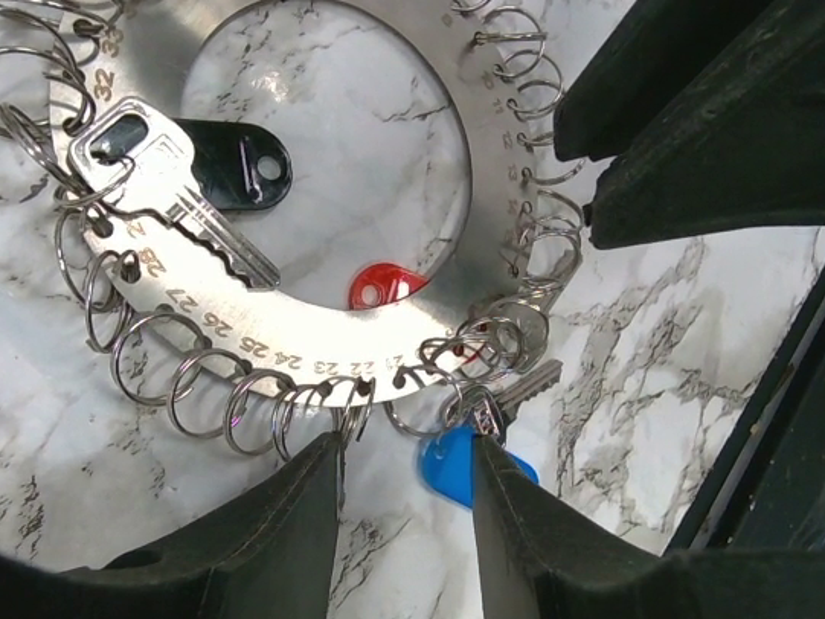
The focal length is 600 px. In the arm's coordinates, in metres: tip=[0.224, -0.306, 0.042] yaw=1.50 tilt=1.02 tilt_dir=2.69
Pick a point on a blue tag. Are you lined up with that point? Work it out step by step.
Blue tag: pixel (446, 461)
Where the gripper would land if it went straight down: (358, 441)
Offset right in the image ≈ 0.028 m
Offset up in the image ≈ -0.007 m
Image right, in the arm's axes = (cos(yaw), sin(yaw)) = (cos(1.50), sin(1.50)) = (0.071, 0.997)
Image up, in the arm's axes = (-sin(yaw), cos(yaw)) = (-0.997, 0.071)
Move = offset right × image right + offset up × image up = 0.028 × (0.071, 0.997) + (-0.007) × (-0.997, 0.071) = (0.009, 0.027) m
Goal = tip + move = (0.224, -0.306) + (0.009, 0.027) = (0.233, -0.279) m
Length of the move = √(0.009² + 0.027²) = 0.028 m
Lined up (within 0.02 m)? 0.028 ≥ 0.02, so no
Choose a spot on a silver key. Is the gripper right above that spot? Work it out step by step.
Silver key: pixel (160, 186)
Where the gripper would land if it went straight down: (358, 441)
Offset right in the image ≈ -0.055 m
Offset up in the image ≈ 0.063 m
Image right, in the arm's axes = (cos(yaw), sin(yaw)) = (cos(1.50), sin(1.50)) = (0.071, 0.997)
Image up, in the arm's axes = (-sin(yaw), cos(yaw)) = (-0.997, 0.071)
Move = offset right × image right + offset up × image up = -0.055 × (0.071, 0.997) + 0.063 × (-0.997, 0.071) = (-0.067, -0.050) m
Goal = tip + move = (0.224, -0.306) + (-0.067, -0.050) = (0.157, -0.356) m
Length of the move = √((-0.067)² + (-0.050)²) = 0.084 m
Lined up (within 0.02 m)? 0.084 ≥ 0.02, so no
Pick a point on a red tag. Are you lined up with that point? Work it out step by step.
Red tag: pixel (385, 282)
Where the gripper would land if it went straight down: (358, 441)
Offset right in the image ≈ 0.007 m
Offset up in the image ≈ 0.047 m
Image right, in the arm's axes = (cos(yaw), sin(yaw)) = (cos(1.50), sin(1.50)) = (0.071, 0.997)
Image up, in the arm's axes = (-sin(yaw), cos(yaw)) = (-0.997, 0.071)
Move = offset right × image right + offset up × image up = 0.007 × (0.071, 0.997) + 0.047 × (-0.997, 0.071) = (-0.046, 0.010) m
Goal = tip + move = (0.224, -0.306) + (-0.046, 0.010) = (0.178, -0.296) m
Length of the move = √((-0.046)² + 0.010²) = 0.047 m
Lined up (within 0.02 m)? 0.047 ≥ 0.02, so no
